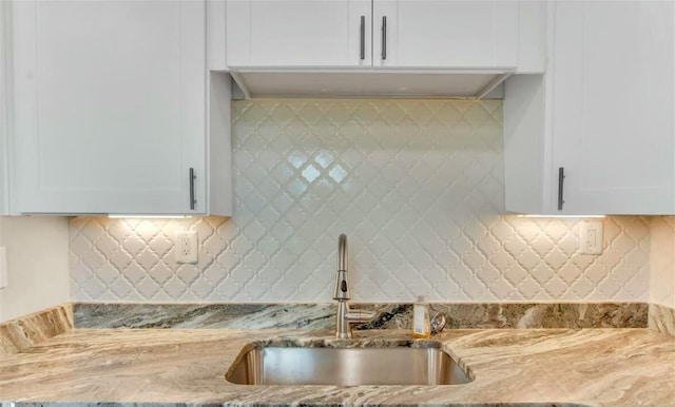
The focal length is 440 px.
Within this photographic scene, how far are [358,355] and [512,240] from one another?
0.69 meters

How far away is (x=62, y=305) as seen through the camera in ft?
5.12

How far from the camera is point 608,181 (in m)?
1.24

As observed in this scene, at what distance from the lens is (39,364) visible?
1.23 m

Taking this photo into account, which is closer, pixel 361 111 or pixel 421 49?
pixel 421 49

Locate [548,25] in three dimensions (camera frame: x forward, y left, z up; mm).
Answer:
(1281, -611, 514)

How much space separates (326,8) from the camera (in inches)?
50.0

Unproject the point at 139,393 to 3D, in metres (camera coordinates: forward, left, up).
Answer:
(1.03, 0.46, -0.44)

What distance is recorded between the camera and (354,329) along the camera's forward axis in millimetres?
1580

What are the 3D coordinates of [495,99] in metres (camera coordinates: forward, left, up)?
(1.60, -0.57, 0.38)

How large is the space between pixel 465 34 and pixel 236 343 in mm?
1179

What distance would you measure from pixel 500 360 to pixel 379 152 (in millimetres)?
787

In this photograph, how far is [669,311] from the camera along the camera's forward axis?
1.50m

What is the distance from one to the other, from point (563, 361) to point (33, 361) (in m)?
1.50

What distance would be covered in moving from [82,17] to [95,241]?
30.2 inches

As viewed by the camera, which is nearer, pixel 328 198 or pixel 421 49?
pixel 421 49

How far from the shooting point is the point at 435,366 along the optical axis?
1.46 meters

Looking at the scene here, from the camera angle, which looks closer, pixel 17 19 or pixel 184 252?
pixel 17 19

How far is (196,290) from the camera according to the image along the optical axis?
5.28 ft

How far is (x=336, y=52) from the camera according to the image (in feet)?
4.19

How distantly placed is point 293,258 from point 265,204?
0.74ft
